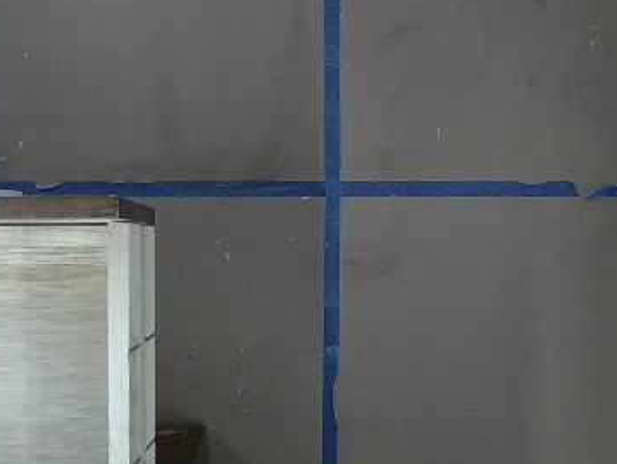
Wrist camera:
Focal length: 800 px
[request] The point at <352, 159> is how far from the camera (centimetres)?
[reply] Roughly 51.0 centimetres
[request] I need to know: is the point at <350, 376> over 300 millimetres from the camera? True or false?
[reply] True
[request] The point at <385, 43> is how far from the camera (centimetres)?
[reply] Roughly 50.6 centimetres
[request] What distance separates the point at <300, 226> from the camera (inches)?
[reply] Roughly 20.2 inches
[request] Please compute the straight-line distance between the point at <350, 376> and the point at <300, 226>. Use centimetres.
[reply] Roughly 10.3 centimetres
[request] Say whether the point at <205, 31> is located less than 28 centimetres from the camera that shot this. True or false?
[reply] False
